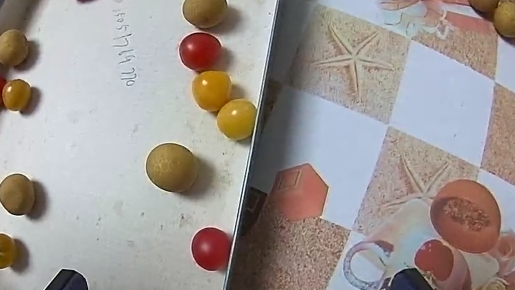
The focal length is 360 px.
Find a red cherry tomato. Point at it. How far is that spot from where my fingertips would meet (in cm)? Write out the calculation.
Where the fingertips would meet: at (240, 269), depth ≈ 12.9 cm
Red cherry tomato: at (199, 49), depth ≈ 19.3 cm
Forward = object depth − fingertip depth = 19.3 − 12.9 = 6.4 cm
Right of the fingertips ≈ -2.3 cm
Down from the fingertips ≈ -10.4 cm
Total distance = √(forward² + right² + down²) = √(6.4² + (-2.3)² + (-10.4)²) = 12.4 cm
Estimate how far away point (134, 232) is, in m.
0.197
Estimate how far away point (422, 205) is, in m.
0.186
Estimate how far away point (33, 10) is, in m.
0.238
